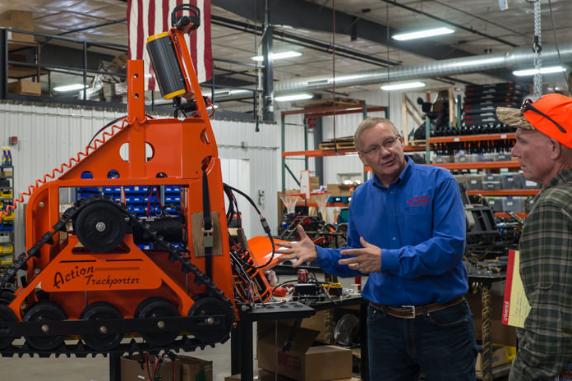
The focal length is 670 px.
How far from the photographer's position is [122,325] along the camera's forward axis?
2565 millimetres

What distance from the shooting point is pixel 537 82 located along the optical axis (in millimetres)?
5640

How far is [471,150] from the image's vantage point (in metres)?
10.4

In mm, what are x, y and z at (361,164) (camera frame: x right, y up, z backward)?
(2563, 884, -23153)

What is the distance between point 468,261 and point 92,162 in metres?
3.46

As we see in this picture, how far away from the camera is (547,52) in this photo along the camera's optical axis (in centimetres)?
1396

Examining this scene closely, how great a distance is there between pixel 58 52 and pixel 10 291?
51.2 ft

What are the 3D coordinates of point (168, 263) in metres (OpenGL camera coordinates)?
(-0.51, -0.31, -2.87)

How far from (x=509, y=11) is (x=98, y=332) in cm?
1473

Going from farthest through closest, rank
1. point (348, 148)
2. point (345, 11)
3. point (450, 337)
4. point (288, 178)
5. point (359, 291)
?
point (288, 178)
point (345, 11)
point (348, 148)
point (359, 291)
point (450, 337)

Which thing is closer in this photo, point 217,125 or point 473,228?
point 473,228

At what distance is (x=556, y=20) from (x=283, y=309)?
15162mm

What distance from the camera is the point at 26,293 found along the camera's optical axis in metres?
2.55

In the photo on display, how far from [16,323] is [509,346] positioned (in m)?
4.47

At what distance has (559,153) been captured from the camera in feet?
6.09

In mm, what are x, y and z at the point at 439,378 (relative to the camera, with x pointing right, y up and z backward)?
(607, -748, -2697)

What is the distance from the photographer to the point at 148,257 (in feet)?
8.83

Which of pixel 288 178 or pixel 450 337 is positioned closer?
pixel 450 337

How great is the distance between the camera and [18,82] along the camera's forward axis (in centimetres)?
1082

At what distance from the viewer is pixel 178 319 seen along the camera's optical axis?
2.61 meters

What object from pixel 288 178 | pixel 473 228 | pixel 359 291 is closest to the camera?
pixel 359 291

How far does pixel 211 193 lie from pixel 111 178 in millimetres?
455

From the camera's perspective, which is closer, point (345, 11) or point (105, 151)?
point (105, 151)
